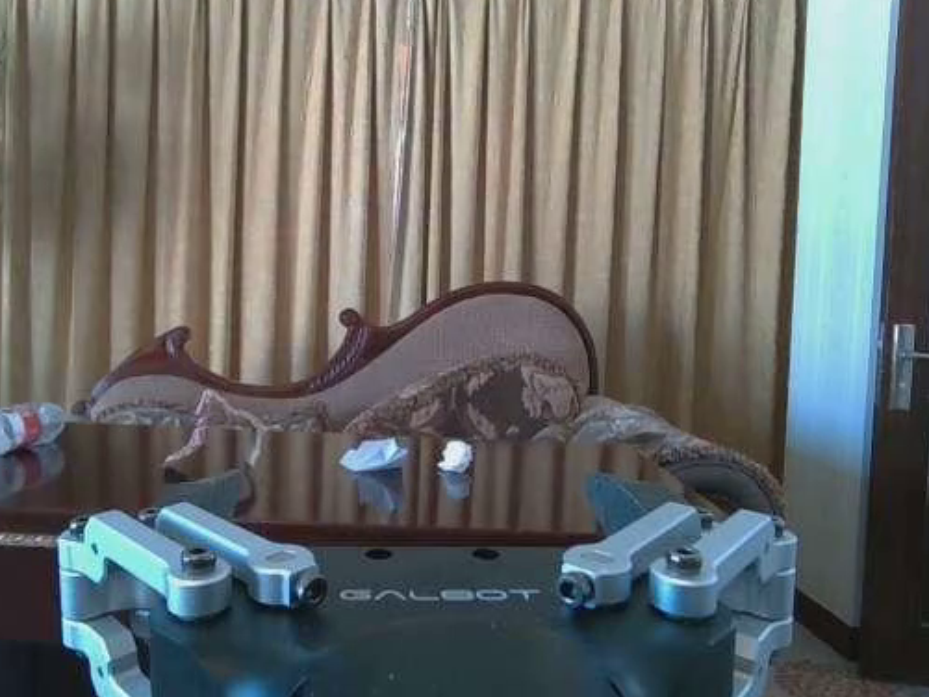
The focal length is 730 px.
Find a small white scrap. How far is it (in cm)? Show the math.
Location: (373, 453)
Opposite edges: (341, 458), (404, 452)
Apparent span = sqrt((404 - 341)^2 + (458 - 452)^2) = 63 px
Physical span ≈ 9.0 cm
Depth = focal length * physical span / apparent span = 730 * 9.0 / 63 = 104.3 cm
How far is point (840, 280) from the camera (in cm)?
222.6
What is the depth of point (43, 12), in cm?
285.3
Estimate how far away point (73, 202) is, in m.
2.897
